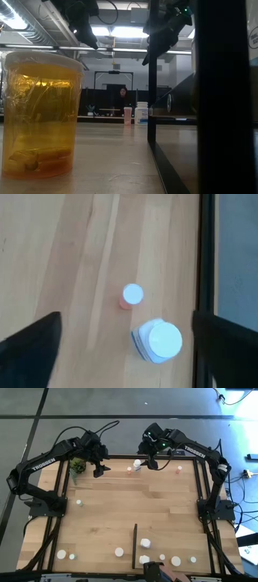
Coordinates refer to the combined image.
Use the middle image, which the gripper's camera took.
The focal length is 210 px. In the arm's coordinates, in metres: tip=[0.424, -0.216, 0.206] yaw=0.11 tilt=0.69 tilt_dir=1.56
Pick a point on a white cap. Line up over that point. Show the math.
White cap: at (131, 295)
Spot straight below the gripper: (101, 346)
Offset right in the picture ≈ 0.032 m
Offset up in the picture ≈ 0.059 m
Picture right, in the arm's axes = (cos(yaw), sin(yaw)) = (cos(0.11), sin(0.11)) = (0.994, 0.110)
Picture up, in the arm's axes = (-sin(yaw), cos(yaw)) = (-0.110, 0.994)
Move = offset right * picture right + offset up * picture up = 0.032 * (0.994, 0.110) + 0.059 * (-0.110, 0.994) = (0.025, 0.062) m
New position = tip + move = (0.424, -0.216) + (0.025, 0.062) = (0.449, -0.154) m
Length of the move = sqrt(0.025^2 + 0.062^2) = 0.067 m
Lined up before the move (within 0.02 m)? 0.067 >= 0.02, so no
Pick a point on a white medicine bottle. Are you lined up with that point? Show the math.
White medicine bottle: at (157, 341)
Spot straight below the gripper: (101, 346)
Offset right in the picture ≈ 0.055 m
Offset up in the picture ≈ 0.001 m
Picture right, in the arm's axes = (cos(yaw), sin(yaw)) = (cos(0.11), sin(0.11)) = (0.994, 0.110)
Picture up, in the arm's axes = (-sin(yaw), cos(yaw)) = (-0.110, 0.994)
Move = offset right * picture right + offset up * picture up = 0.055 * (0.994, 0.110) + 0.001 * (-0.110, 0.994) = (0.055, 0.007) m
New position = tip + move = (0.424, -0.216) + (0.055, 0.007) = (0.479, -0.209) m
Length of the move = sqrt(0.055^2 + 0.007^2) = 0.055 m
Lined up (within 0.02 m)? 0.055 >= 0.02, so no
